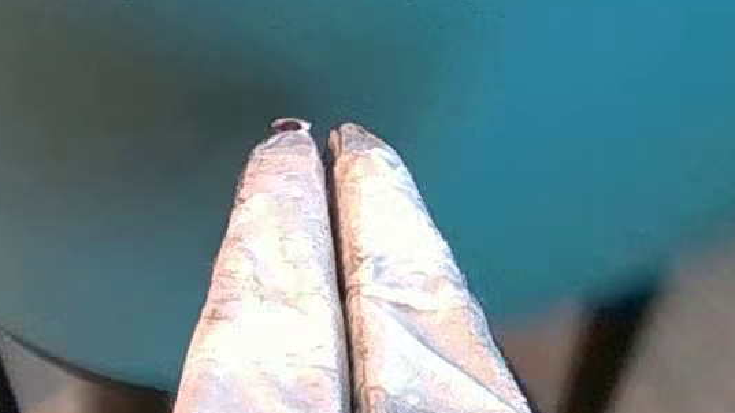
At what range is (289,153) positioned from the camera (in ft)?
0.418

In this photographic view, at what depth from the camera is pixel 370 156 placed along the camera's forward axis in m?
0.126

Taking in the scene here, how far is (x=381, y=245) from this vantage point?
109 millimetres

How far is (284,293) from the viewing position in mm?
101

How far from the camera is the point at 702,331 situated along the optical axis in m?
1.081

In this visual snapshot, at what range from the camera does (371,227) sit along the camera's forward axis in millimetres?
111
